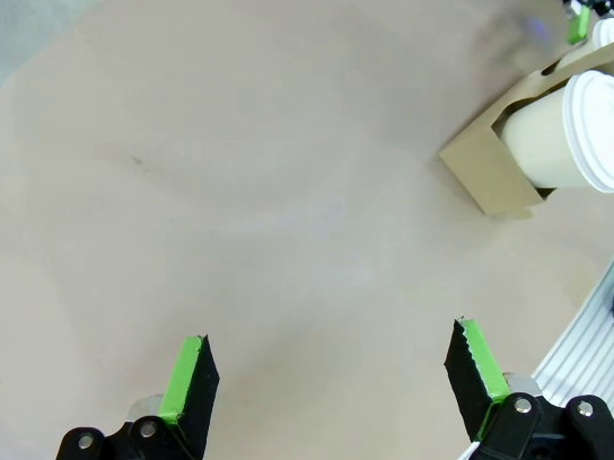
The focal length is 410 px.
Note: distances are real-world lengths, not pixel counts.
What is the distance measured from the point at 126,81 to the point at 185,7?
98 mm

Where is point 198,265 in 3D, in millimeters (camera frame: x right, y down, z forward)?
(-94, 30, 344)

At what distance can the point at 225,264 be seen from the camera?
0.348 meters

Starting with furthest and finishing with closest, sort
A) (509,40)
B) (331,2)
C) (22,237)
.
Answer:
(509,40) > (331,2) > (22,237)

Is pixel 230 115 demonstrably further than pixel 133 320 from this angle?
Yes

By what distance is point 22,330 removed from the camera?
308 millimetres

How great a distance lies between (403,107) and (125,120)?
0.876ft

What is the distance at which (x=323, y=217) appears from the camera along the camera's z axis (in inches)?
14.42

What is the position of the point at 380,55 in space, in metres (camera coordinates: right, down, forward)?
(0.076, -0.179, 0.390)

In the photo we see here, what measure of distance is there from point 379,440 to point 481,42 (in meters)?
0.450

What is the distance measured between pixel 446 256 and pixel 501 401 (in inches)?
12.04

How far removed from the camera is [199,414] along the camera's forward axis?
109 mm

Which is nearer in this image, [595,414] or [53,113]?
[595,414]

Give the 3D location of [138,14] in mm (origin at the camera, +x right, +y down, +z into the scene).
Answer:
(-170, -219, 350)

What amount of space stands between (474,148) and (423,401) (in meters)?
0.246

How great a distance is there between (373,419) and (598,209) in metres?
0.382

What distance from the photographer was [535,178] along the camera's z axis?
0.289 meters

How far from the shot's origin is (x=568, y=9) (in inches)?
11.47

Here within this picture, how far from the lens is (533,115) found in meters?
0.271

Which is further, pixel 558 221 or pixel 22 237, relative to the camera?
pixel 558 221

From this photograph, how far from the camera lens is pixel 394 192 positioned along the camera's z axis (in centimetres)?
38.0

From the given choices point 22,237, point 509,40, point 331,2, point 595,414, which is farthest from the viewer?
point 509,40

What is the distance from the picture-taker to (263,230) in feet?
1.168
